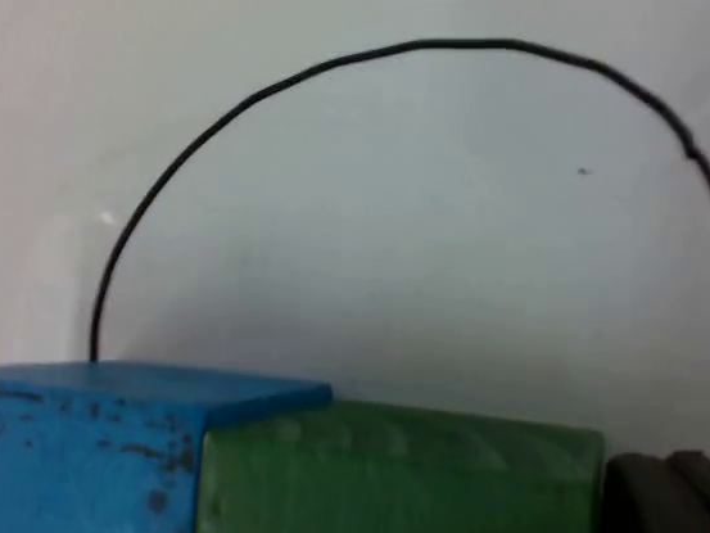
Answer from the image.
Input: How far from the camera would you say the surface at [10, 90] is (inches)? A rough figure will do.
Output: 7 in
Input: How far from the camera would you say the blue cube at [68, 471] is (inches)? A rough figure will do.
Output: 4 in
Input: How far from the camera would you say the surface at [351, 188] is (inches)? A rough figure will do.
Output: 6 in
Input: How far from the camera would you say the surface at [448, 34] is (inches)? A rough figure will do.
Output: 6 in
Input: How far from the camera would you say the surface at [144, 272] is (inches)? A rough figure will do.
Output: 6 in
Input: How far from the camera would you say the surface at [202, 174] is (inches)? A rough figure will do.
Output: 6 in
